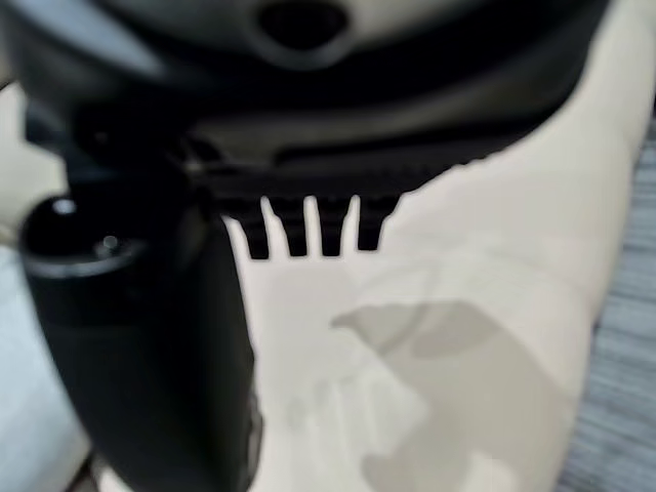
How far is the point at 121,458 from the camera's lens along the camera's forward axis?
8.1 cm

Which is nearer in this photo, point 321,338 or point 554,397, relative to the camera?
point 554,397

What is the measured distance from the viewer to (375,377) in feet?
0.76

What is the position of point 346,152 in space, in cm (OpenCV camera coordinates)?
(0.4, -2.0, 6.1)

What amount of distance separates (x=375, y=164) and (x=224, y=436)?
88mm

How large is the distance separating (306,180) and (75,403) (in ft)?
0.24

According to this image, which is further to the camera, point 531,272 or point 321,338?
point 321,338

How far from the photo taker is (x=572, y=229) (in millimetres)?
233

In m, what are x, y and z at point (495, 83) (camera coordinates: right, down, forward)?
(0.027, -0.028, 0.050)

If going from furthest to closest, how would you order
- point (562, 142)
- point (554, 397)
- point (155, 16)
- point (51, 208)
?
point (562, 142)
point (554, 397)
point (51, 208)
point (155, 16)

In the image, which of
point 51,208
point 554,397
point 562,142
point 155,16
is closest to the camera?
point 155,16

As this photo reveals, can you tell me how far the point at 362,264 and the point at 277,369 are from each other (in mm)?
122

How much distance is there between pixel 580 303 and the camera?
218 mm

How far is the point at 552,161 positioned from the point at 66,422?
492 mm

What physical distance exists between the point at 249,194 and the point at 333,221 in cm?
5.0

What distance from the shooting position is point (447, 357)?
0.21 m

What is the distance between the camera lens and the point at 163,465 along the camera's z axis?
85mm

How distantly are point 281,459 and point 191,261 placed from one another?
8.80 inches

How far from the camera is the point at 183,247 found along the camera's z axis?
6.7 cm

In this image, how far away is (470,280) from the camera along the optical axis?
234 millimetres

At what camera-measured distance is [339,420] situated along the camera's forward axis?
226mm

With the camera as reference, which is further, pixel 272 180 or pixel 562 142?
pixel 562 142

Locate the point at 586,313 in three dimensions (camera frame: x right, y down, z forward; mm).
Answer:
(186, 41, 219)
